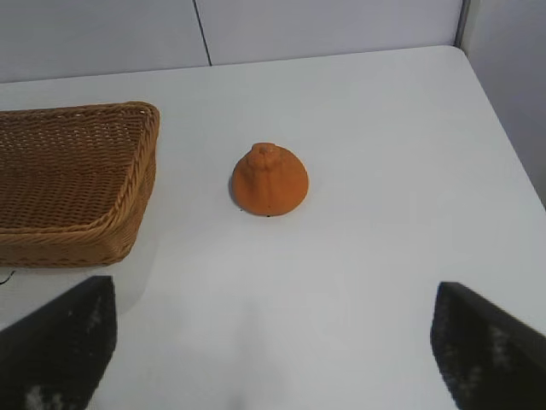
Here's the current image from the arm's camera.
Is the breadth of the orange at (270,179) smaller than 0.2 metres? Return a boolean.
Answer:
true
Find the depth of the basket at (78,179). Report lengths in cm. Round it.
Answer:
58 centimetres
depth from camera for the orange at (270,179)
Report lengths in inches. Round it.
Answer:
20 inches
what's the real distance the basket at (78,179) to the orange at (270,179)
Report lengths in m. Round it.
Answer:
0.27 metres
